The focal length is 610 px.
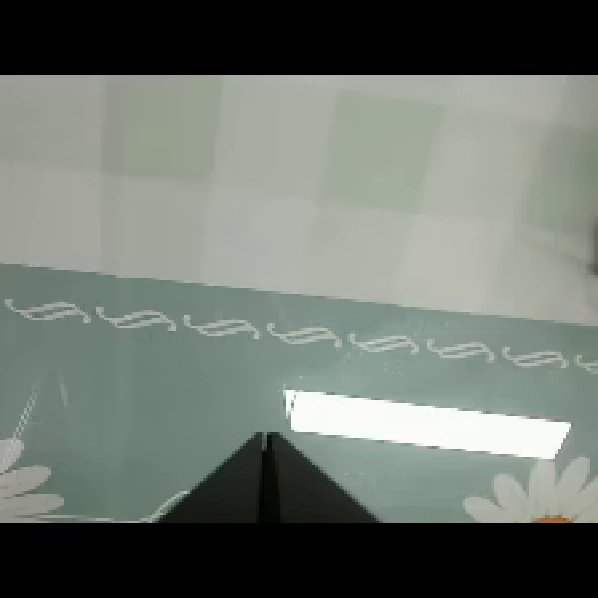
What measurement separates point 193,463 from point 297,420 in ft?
0.191

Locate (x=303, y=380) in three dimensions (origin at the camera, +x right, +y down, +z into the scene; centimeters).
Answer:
(2.1, 2.3, 29.5)

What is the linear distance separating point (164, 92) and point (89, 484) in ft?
0.647

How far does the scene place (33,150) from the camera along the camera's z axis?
0.743 feet

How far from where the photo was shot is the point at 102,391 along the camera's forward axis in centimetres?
28.6

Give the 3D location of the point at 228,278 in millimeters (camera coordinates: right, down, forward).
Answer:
(-13, -23, 263)

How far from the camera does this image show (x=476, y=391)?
0.309 meters

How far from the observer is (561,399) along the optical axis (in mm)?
317

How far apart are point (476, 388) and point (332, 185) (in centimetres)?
13.3

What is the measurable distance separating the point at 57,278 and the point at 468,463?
0.233m

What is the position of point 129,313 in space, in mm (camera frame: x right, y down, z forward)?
(-57, -8, 267)

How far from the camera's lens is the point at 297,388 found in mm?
297

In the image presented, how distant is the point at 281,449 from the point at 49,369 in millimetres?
144

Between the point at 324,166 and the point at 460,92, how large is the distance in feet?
0.187

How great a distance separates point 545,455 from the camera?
1.100ft

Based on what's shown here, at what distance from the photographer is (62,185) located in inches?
9.23

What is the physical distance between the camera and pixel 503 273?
0.903 ft

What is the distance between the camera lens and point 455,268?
0.271 meters
